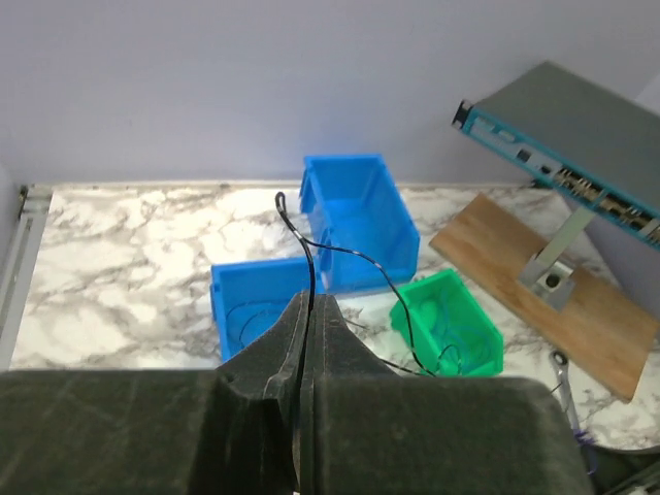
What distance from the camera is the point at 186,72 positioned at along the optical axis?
2.018 ft

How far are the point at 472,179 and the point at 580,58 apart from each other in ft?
1.027

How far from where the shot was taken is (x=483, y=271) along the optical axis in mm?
785

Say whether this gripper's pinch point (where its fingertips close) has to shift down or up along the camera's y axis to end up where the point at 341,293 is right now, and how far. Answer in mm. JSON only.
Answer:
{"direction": "down", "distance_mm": 51}

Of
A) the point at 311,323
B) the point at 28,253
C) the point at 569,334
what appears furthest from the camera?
the point at 569,334

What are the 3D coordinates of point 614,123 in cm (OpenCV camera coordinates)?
(44.0, -20.2, 62.4)

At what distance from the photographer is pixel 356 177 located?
2.599ft

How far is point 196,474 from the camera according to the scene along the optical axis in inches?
1.30

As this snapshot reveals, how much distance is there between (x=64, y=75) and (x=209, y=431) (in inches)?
28.32

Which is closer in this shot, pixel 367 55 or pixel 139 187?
pixel 367 55

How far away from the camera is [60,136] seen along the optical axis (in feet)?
2.159

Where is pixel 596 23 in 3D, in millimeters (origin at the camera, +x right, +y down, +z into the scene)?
(454, -394, 688)

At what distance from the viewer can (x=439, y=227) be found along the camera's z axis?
85.0cm

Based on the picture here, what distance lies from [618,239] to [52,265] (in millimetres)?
1102

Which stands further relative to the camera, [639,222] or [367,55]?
[367,55]

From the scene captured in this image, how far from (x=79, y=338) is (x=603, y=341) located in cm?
88.6

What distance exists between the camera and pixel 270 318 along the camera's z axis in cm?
64.8

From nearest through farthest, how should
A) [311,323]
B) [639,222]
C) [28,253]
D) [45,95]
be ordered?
[311,323] → [639,222] → [45,95] → [28,253]

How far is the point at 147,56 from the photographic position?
0.583m

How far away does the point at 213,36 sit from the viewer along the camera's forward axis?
1.902ft

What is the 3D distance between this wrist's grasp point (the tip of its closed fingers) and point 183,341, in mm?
515

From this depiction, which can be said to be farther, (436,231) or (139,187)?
(436,231)

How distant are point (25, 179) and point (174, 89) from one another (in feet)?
1.091

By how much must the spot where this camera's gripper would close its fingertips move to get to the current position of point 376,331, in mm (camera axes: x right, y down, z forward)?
(80, 114, 529)

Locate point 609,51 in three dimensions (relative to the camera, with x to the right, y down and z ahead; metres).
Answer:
(0.512, -0.372, 0.738)

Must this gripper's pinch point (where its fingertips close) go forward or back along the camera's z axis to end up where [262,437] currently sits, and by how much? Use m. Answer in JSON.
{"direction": "back", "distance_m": 0.098}
